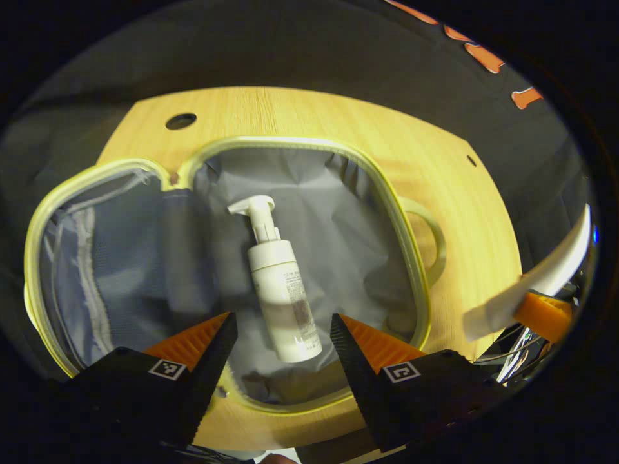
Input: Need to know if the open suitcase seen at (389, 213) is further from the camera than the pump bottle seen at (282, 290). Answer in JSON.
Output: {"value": true}
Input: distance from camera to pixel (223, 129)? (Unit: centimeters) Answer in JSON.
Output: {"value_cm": 28.6}
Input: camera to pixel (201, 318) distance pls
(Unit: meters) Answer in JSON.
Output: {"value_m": 0.128}
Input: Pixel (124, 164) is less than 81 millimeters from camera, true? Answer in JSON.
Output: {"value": false}
